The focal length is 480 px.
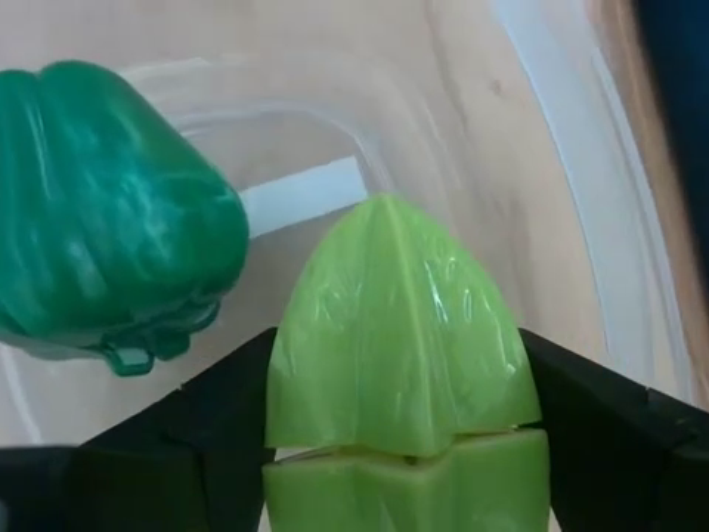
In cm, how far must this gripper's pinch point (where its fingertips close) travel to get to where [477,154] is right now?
5.2

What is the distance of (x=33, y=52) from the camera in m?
0.106

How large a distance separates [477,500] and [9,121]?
96mm

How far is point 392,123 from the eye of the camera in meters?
0.116

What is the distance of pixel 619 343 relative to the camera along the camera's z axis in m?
0.125

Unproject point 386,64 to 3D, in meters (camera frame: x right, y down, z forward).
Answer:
(0.008, -0.049, 0.116)

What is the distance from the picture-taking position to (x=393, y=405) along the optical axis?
0.076m

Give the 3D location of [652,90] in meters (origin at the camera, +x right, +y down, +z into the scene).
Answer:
(0.079, -0.047, 0.126)

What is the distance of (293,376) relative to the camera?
80mm

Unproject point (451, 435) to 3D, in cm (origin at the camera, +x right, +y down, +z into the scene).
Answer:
(1.6, 2.7, 7.7)

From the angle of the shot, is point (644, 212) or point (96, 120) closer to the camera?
point (96, 120)

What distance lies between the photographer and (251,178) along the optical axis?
112 mm

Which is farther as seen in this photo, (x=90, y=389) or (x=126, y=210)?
(x=90, y=389)

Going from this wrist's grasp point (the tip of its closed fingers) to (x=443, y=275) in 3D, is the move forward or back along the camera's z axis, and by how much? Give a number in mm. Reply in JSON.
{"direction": "back", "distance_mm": 26}

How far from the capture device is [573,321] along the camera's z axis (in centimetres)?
12.3

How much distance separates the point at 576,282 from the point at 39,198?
0.388 feet

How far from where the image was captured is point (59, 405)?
107 millimetres

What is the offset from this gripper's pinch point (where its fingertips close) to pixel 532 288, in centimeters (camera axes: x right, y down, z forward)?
(3.4, -1.4, 1.2)

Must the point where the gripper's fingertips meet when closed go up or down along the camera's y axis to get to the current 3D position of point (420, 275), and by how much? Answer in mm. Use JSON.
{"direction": "up", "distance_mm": 18}

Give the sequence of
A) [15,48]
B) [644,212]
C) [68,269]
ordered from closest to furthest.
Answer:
[68,269] < [15,48] < [644,212]

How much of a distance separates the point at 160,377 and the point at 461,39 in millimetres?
109

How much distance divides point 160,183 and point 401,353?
0.049 meters

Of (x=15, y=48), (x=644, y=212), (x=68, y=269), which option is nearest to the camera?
(x=68, y=269)

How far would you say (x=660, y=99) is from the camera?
0.414 feet

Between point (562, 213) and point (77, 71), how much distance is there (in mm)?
110

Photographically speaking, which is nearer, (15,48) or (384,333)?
(384,333)
